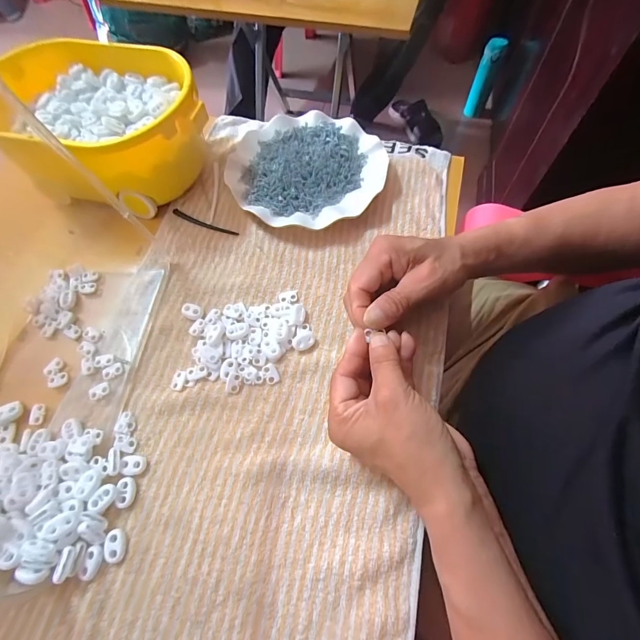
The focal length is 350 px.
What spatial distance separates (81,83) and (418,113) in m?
1.161

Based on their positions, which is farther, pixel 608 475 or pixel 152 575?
pixel 152 575

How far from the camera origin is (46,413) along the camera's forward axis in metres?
0.315

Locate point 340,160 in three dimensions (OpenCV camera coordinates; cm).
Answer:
(2.4, -19.2, 42.0)

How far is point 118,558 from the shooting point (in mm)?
266

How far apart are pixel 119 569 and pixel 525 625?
10.88 inches

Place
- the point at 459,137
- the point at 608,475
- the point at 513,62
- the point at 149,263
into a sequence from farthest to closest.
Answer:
the point at 459,137, the point at 513,62, the point at 149,263, the point at 608,475

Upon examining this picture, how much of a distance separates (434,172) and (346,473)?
36.3cm

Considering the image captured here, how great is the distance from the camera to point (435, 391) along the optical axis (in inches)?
12.36

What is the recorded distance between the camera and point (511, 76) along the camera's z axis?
1.149 m

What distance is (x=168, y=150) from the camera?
358mm

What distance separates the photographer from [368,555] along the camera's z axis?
260mm

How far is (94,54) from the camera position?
403mm

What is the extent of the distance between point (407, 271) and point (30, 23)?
232.1 cm

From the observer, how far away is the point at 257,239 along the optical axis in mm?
393

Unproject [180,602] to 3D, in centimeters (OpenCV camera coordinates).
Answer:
(-10.1, 20.6, 25.5)

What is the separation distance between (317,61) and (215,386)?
1545mm

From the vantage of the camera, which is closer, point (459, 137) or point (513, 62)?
point (513, 62)

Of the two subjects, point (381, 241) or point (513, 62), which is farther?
point (513, 62)

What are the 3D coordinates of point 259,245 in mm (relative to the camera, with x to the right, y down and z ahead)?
(-67, -84, 391)

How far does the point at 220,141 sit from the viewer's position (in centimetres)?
46.5

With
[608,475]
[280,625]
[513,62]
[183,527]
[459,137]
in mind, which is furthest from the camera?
[459,137]

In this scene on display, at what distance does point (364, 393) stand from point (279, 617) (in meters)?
0.170
